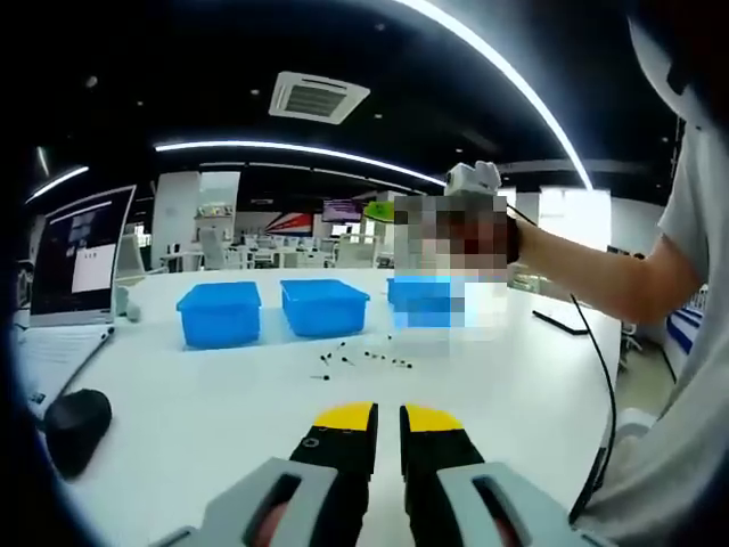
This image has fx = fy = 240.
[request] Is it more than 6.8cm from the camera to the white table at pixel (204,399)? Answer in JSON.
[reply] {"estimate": true}
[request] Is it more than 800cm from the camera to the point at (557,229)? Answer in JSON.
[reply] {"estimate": false}
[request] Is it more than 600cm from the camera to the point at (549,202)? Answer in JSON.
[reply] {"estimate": false}
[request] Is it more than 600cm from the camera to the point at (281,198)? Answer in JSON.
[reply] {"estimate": false}
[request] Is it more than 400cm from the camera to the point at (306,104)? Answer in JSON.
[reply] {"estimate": false}
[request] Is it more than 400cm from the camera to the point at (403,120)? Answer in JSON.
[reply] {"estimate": false}
